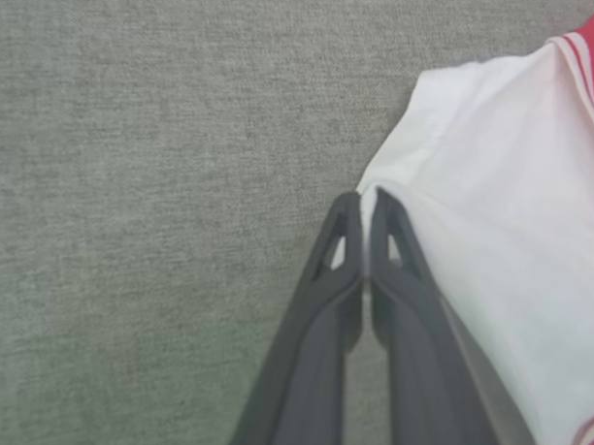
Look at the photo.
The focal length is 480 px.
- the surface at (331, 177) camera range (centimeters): 15
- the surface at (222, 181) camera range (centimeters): 14
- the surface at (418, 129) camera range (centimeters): 15
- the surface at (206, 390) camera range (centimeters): 14
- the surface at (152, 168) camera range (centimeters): 14
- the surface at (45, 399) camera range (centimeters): 13
